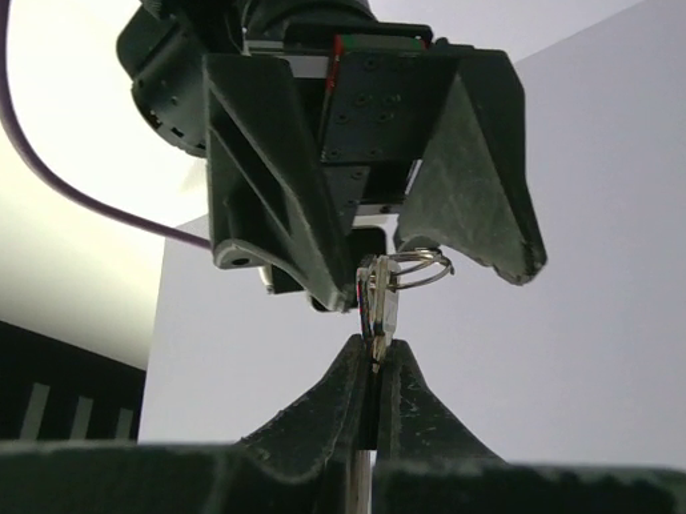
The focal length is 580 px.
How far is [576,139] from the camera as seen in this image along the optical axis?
0.816 m

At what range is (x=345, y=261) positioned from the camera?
0.139m

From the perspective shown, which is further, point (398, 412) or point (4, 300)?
point (4, 300)

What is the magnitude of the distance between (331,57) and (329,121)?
2.2 cm

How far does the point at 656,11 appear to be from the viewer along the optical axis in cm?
81.2

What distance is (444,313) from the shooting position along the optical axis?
2.769 feet

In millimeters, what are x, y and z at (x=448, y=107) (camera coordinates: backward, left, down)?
(-191, -35, -50)

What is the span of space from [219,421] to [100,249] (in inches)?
22.56

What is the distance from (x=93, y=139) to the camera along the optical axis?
109.0cm

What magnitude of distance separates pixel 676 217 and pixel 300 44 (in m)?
0.663

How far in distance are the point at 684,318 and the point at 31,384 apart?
5.370ft

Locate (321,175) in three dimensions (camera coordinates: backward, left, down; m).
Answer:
(-0.153, 0.005, -0.021)

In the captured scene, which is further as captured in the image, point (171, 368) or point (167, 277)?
point (167, 277)

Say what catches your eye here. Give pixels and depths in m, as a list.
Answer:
- key (380, 309): 0.123 m

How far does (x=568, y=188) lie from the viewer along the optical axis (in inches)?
31.35

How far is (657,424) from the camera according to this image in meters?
0.618

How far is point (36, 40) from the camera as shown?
0.919 meters

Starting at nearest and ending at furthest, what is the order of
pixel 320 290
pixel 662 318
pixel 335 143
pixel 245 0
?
pixel 320 290 → pixel 335 143 → pixel 245 0 → pixel 662 318
